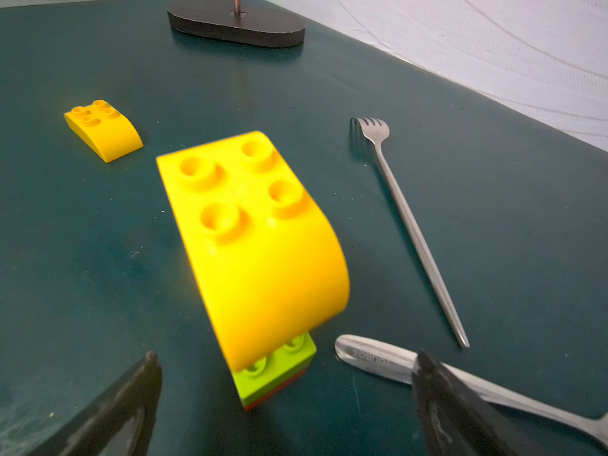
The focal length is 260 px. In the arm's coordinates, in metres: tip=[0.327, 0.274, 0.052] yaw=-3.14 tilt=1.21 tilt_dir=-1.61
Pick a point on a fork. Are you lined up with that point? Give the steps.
Fork: at (376, 130)
Spot straight below the gripper: (282, 369)
Error right in the image ≈ 0.093 m
Error up in the image ≈ 0.210 m
Image right, in the arm's axes = (cos(yaw), sin(yaw)) = (cos(-3.14), sin(-3.14)) = (-1.000, -0.002)
Image up, in the arm's axes = (-sin(yaw), cos(yaw)) = (0.002, -1.000)
Move = error right * image right + error up * image up = 0.093 * (-1.000, -0.002) + 0.210 * (0.002, -1.000) = (-0.093, -0.210) m
Target = tip + move = (0.327, 0.274) + (-0.093, -0.210) = (0.234, 0.064) m
Distance to move = sqrt((-0.093)^2 + (-0.210)^2) = 0.230 m
Lined up (within 0.02 m)? 0.230 >= 0.02, so no
